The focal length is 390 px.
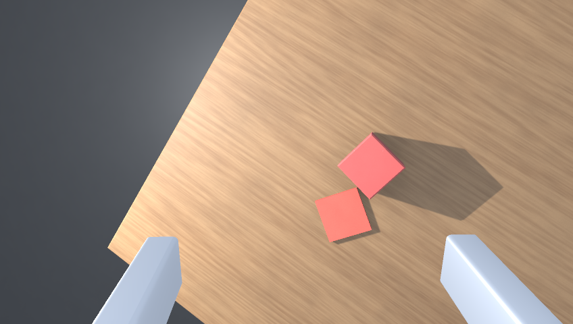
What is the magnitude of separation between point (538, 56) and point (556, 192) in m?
0.14

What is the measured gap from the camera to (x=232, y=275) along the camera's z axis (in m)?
0.50

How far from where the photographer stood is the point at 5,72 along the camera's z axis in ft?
4.29

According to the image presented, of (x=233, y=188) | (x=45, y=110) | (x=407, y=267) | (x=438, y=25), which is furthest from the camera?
(x=45, y=110)

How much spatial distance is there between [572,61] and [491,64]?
73 millimetres

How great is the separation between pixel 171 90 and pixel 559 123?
1.01 meters

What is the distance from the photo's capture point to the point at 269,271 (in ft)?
1.59

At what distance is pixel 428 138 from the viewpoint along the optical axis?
42.7 centimetres

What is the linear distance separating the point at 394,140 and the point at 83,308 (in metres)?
1.32

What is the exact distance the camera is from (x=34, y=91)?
1.29m

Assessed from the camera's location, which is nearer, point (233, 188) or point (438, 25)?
point (438, 25)

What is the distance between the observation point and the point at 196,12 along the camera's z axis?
3.720 feet

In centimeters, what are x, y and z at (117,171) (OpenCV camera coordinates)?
(-53.7, 3.1, 125.0)

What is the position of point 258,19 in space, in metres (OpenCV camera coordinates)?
(-0.032, -0.165, 0.455)

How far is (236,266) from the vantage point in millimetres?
495

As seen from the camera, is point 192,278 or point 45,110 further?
point 45,110

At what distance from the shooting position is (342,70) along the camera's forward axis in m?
0.44
